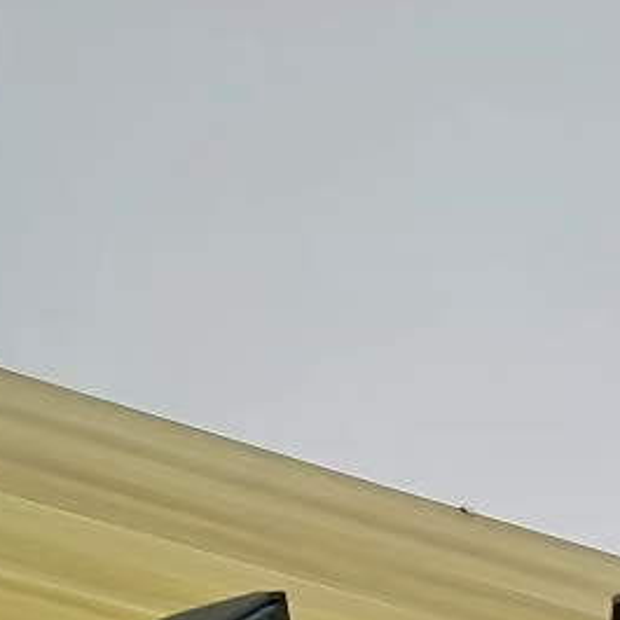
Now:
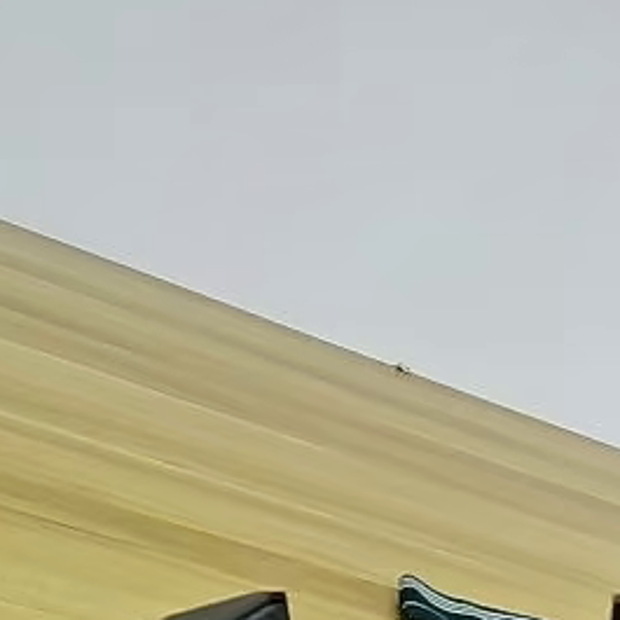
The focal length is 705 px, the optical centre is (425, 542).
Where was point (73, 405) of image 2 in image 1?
[183, 590]
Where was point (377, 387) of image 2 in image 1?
[453, 535]
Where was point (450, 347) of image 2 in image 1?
[514, 489]
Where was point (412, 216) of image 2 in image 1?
[475, 377]
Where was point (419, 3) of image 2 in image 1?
[476, 204]
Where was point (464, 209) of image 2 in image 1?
[522, 368]
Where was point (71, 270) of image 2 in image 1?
[175, 447]
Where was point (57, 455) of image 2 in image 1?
out of view
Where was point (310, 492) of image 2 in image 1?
out of view
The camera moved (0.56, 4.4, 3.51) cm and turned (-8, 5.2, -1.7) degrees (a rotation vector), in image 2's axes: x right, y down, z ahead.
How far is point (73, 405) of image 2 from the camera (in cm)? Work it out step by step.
Match in image 1: (183, 590)
Lens distortion: small
Corrected for the turn = (183, 590) rotated by (8, -5.2, 1.7) degrees = (109, 483)
Parallax in y = 483 − 405 = 78 px
Pixels from centre = 483 − 542 = -59 px
Depth = (focal length × move down − pixels from centre × move ahead) / parallax = (705 × 4.4 − (-59) × 3.51) / 78 = (3102 − (-207.09)) / 78 = 3309.09 / 78 = 42.4 cm
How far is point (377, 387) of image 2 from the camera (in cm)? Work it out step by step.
Match in image 1: (453, 535)
Lens distortion: small
Corrected for the turn = (453, 535) rotated by (8, -5.2, 1.7) degrees = (391, 436)
Parallax in y = 436 − 387 = 49 px
Pixels from centre = 436 − 542 = -106 px
Depth = (focal length × move down − pixels from centre × move ahead) / parallax = (705 × 4.4 − (-106) × 3.51) / 49 = (3102 − (-372.06)) / 49 = 3474.06 / 49 = 70.9 cm
